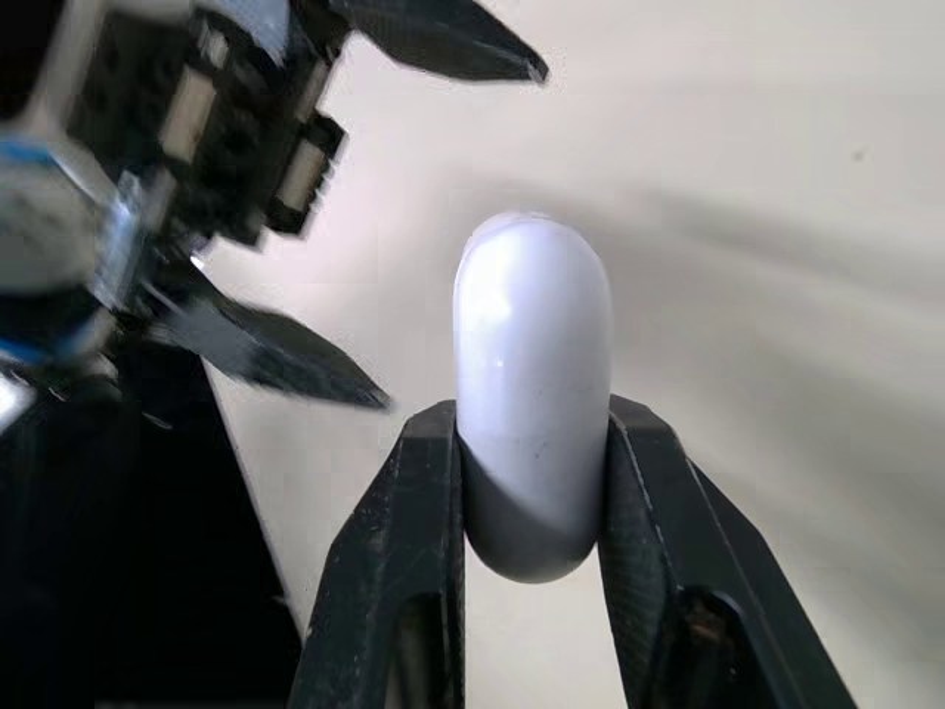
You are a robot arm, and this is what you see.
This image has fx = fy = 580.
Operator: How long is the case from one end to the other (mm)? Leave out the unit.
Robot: 49
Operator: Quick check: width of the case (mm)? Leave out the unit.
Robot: 20
